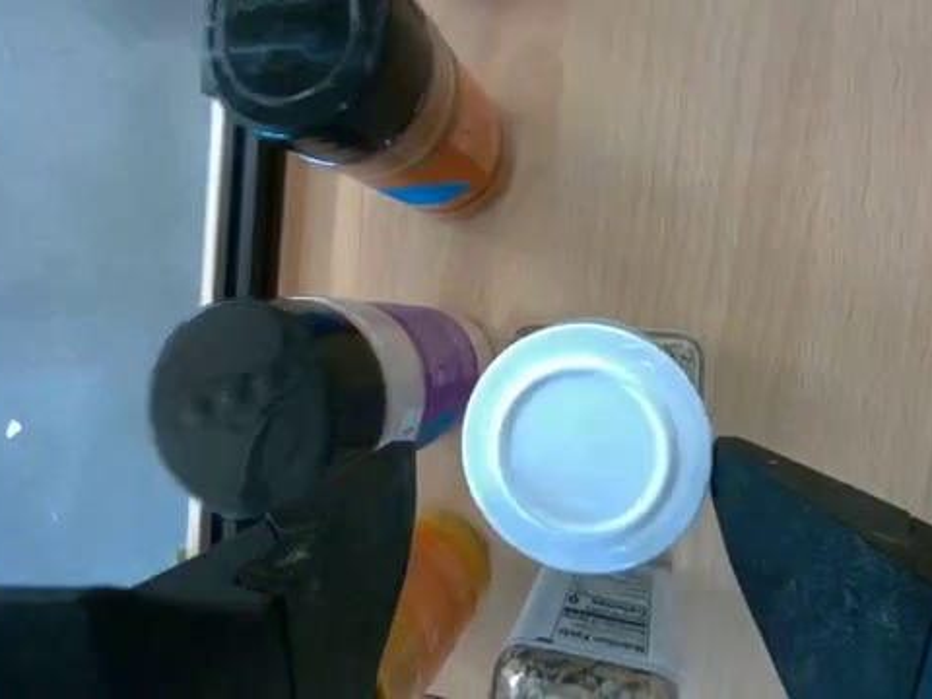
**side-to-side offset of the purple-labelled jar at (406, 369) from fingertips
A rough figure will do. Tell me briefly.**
3 centimetres to the left to line up with the purple-labelled jar at (406, 369).

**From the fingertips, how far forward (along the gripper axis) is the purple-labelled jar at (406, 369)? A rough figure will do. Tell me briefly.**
4 centimetres in the pointing direction.

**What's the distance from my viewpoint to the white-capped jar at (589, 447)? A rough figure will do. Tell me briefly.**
Maybe 11 centimetres.

